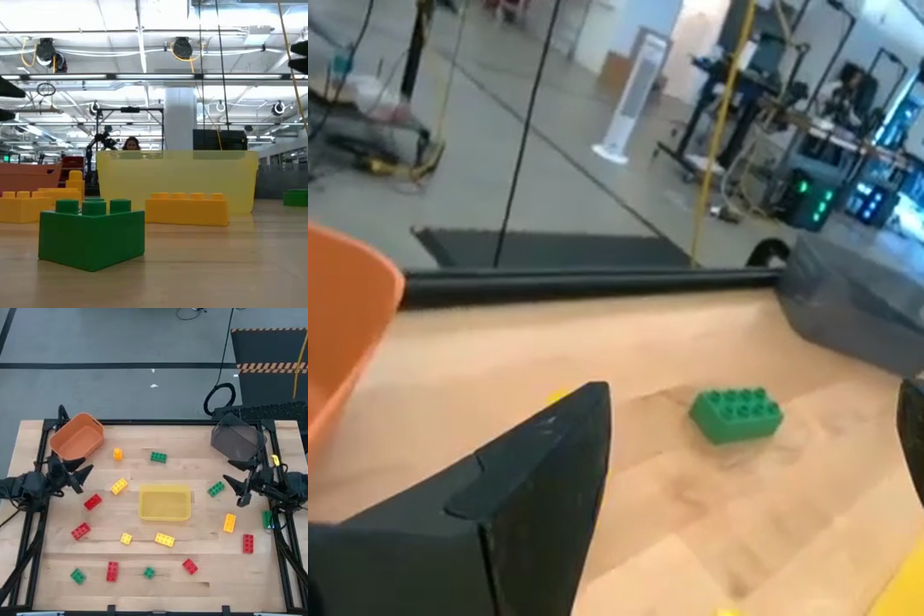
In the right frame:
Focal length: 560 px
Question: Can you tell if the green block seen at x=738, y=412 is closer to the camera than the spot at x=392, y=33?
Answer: yes

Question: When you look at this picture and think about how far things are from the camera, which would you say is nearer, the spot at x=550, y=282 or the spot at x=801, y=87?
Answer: the spot at x=550, y=282

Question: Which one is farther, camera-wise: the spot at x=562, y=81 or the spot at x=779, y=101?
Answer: the spot at x=562, y=81

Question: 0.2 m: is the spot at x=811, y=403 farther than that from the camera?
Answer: yes

